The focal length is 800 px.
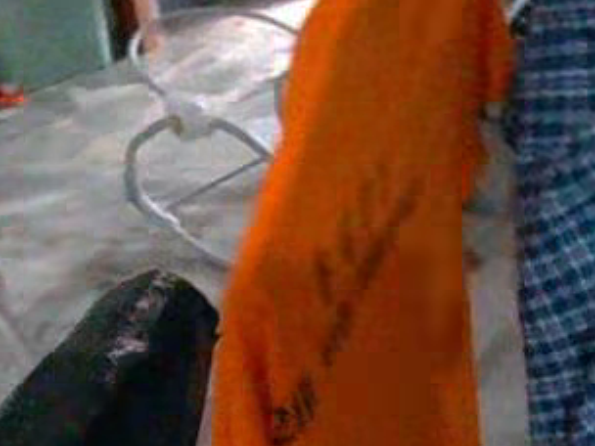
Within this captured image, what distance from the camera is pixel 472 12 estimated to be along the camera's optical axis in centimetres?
42.6

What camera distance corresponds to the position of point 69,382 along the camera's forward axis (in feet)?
0.248

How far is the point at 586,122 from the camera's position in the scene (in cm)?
41.8

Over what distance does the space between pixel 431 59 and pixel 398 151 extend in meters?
0.052

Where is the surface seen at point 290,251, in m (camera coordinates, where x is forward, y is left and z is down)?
(0.308, 0.002, 0.011)

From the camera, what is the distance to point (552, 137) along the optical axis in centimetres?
43.2

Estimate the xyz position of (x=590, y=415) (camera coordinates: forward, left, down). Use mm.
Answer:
(431, -168, 110)

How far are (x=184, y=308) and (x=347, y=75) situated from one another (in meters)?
0.283

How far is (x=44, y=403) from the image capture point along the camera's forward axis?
0.240 ft

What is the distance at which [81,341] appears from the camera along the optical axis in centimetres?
8.3

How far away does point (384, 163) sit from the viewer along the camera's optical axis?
38.1 centimetres

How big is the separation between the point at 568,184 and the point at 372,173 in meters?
0.123

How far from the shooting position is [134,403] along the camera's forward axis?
77 mm

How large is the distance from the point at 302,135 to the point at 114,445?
26.4 cm

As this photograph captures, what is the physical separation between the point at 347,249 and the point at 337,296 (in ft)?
0.067

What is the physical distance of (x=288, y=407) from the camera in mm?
292

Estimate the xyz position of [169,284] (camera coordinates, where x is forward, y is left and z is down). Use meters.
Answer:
(0.096, 0.015, 0.007)

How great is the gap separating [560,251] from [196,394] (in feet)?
1.210
